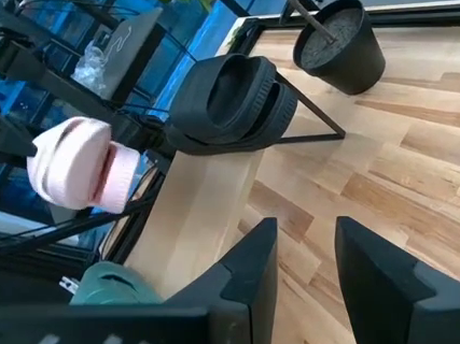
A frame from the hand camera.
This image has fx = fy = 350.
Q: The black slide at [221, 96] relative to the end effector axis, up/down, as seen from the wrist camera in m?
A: up 0.003 metres
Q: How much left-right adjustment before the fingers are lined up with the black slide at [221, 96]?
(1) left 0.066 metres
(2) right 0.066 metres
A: (1) left 0.066 metres
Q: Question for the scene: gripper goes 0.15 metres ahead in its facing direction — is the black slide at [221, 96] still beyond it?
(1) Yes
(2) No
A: (1) Yes
